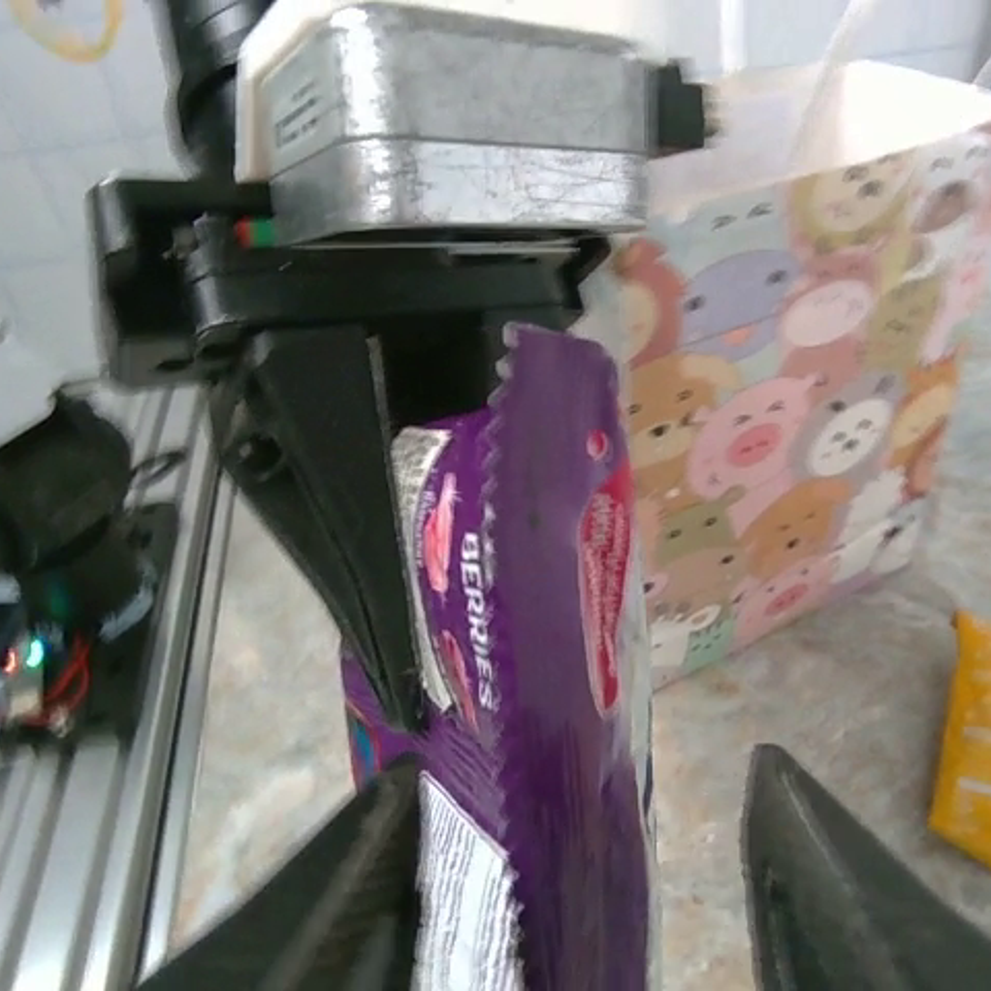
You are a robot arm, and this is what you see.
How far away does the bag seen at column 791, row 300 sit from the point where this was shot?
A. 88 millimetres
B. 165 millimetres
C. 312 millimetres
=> C
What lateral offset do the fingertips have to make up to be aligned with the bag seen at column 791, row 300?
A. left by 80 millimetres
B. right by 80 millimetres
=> B
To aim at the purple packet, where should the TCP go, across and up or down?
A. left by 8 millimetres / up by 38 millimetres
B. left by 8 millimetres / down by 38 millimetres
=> A
